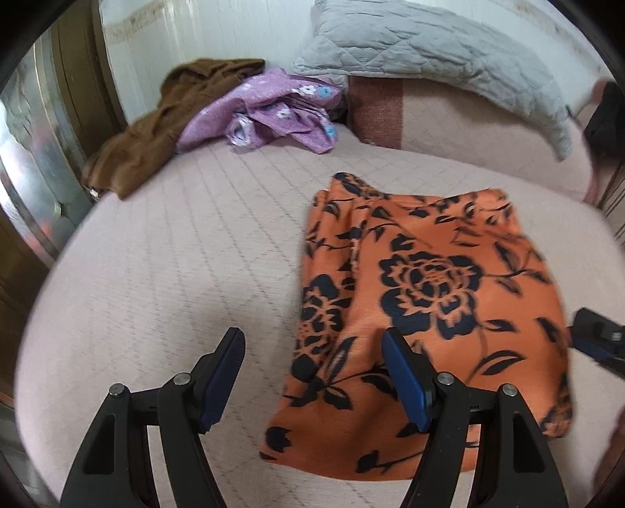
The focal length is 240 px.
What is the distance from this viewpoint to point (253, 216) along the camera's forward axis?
0.881 feet

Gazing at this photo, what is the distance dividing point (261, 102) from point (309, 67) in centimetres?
10.6

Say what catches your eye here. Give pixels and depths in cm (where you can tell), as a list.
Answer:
- grey quilted pillow (430, 51)
- orange cloth (426, 297): 12.8 cm
- bed (176, 274): 22.3 cm

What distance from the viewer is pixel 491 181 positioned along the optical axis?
326 millimetres

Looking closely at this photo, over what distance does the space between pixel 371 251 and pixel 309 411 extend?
0.332 ft

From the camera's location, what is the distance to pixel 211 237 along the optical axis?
0.252 m

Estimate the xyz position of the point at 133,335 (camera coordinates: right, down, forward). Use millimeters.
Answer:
(-174, 66, 179)

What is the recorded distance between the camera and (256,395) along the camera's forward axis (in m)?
0.152

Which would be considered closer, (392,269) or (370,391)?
(370,391)

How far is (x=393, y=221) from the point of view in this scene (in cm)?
17.4

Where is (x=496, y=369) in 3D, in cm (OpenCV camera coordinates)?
(10.5, 5.8, 9.8)

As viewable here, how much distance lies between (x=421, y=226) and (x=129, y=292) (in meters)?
0.302

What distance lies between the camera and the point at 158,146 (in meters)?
0.334

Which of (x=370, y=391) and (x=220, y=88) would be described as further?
(x=220, y=88)

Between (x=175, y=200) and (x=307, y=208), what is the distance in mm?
204

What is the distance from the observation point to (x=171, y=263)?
0.232 metres

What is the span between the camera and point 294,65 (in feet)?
0.986

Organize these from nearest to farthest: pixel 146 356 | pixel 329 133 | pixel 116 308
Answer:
pixel 146 356 → pixel 116 308 → pixel 329 133
